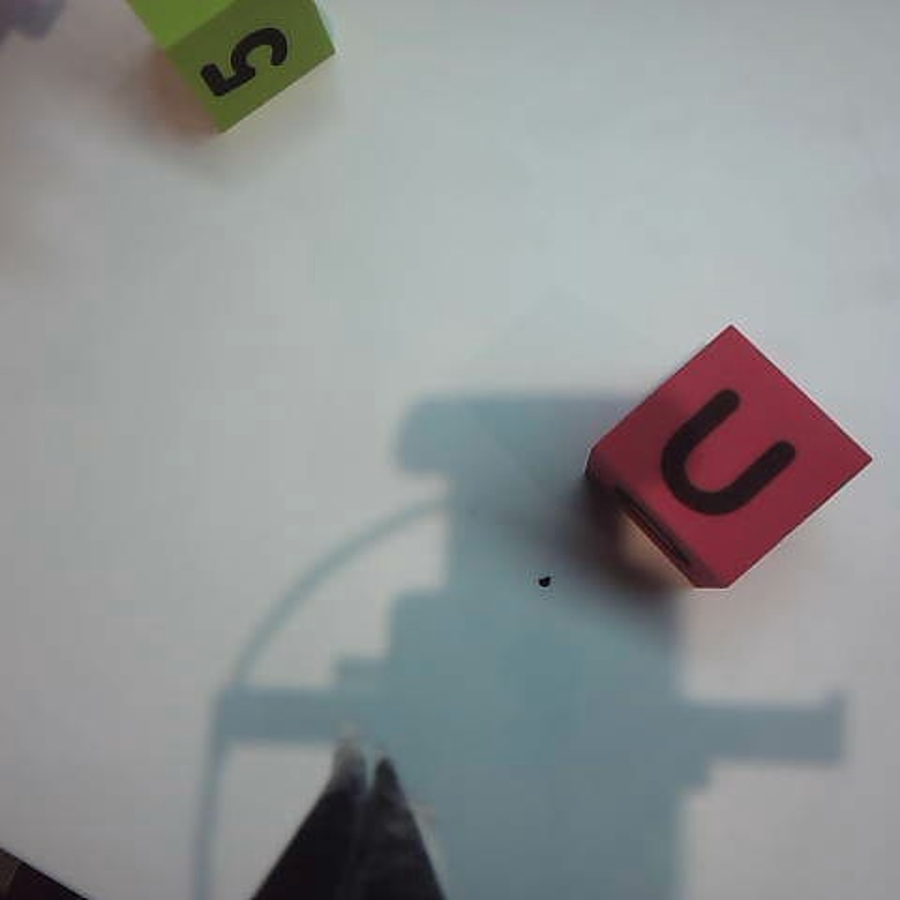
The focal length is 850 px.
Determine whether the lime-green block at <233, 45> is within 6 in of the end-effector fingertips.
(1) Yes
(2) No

2

